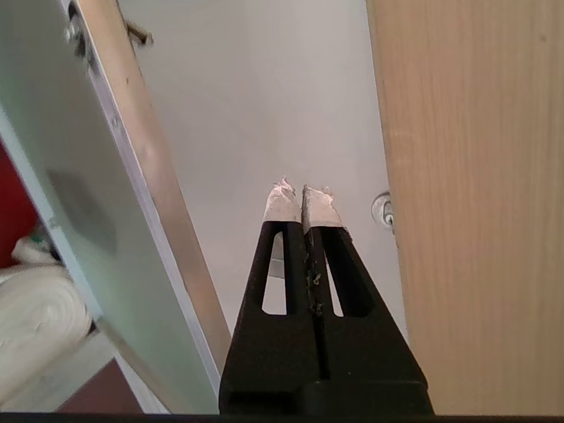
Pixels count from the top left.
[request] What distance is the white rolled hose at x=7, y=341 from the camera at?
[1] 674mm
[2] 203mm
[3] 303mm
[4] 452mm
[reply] [1] 674mm
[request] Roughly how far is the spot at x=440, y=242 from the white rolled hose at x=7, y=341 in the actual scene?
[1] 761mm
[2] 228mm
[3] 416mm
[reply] [1] 761mm
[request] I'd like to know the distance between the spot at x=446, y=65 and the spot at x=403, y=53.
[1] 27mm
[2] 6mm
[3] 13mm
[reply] [1] 27mm
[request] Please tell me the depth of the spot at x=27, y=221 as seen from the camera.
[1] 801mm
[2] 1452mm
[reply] [1] 801mm
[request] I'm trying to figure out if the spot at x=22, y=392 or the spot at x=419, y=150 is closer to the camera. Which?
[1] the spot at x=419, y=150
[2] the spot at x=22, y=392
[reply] [1] the spot at x=419, y=150
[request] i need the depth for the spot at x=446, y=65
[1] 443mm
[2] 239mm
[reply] [2] 239mm
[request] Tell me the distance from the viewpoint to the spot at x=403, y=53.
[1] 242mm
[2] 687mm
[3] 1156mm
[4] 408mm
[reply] [1] 242mm
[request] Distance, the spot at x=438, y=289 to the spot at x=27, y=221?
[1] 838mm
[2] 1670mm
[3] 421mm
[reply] [1] 838mm
